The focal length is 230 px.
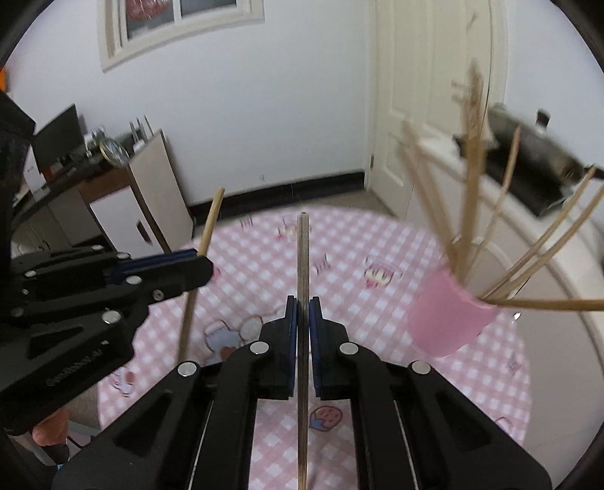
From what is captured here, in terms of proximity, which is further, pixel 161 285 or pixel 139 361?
pixel 139 361

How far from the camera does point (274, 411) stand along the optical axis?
7.12 inches

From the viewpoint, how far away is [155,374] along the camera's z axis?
7.93 inches

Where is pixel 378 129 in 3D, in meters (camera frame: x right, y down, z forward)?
(0.524, -0.791, 1.377)

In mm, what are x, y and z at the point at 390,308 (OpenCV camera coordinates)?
(106, 73, 253)

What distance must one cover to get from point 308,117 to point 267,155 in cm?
37.2

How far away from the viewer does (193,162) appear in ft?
4.414

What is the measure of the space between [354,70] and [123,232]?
161.9 cm

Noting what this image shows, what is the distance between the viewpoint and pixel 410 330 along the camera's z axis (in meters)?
0.227

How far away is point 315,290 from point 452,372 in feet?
0.634

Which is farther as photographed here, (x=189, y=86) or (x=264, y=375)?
(x=189, y=86)

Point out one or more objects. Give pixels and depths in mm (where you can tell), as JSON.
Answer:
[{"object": "grey chopstick", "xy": [302, 256]}, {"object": "pink cup", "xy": [449, 317], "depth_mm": 160}]

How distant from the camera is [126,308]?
70 mm

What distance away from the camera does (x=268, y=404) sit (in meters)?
0.186

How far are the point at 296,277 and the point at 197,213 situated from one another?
5.008 feet

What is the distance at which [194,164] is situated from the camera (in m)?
1.364

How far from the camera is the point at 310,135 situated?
1.444m
